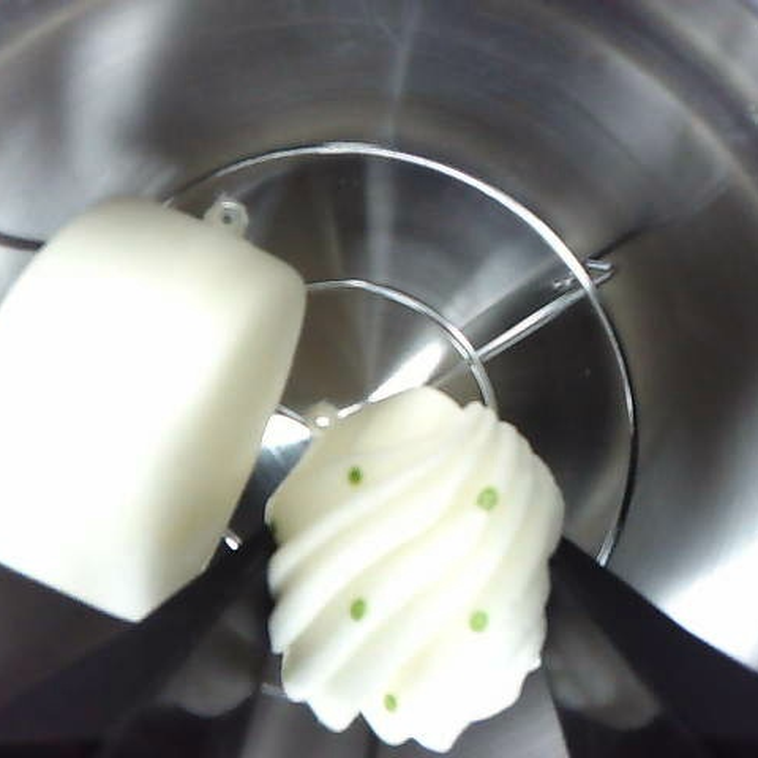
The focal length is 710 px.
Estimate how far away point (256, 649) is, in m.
0.107
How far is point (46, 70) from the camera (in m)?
0.118
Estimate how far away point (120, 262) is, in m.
0.095
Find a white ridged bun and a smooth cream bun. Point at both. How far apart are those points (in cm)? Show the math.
White ridged bun: at (412, 569), depth ~ 10.8 cm
Smooth cream bun: at (120, 405), depth ~ 9.2 cm
Difference across the image ~ 4.6 cm
Depth difference = 10.8 - 9.2 = 1.6 cm
Total distance = sqrt(difference across the image**2 + depth difference**2) = sqrt(4.6**2 + 1.6**2) = 4.9 cm
